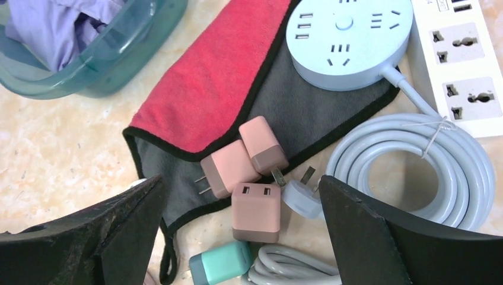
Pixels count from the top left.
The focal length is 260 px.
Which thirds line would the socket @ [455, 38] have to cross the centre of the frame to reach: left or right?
left
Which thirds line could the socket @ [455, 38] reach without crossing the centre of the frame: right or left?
right
